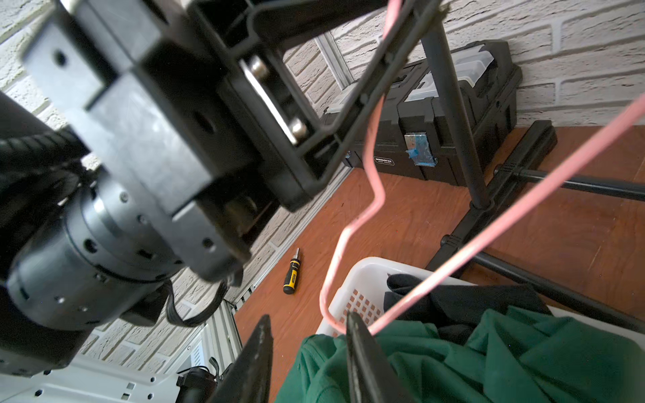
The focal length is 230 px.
Does the spot at (503, 113) lie farther from the camera than the spot at (393, 169)? Yes or no?

no

Does the spot at (505, 388) lie farther from the camera than the spot at (116, 334)? Yes or no?

no

Does the spot at (508, 95) lie farther from the camera than the spot at (291, 229)? Yes or no?

no

Camera distance of the spot at (499, 369)?

Close to 164 mm.

Estimate how far the spot at (503, 113) lies from the spot at (291, 229) in the physical scene.

About 593 mm apart.

Find the real distance, not the image one, between the spot at (508, 95) and the spot at (499, 369).

Just about 433 mm.

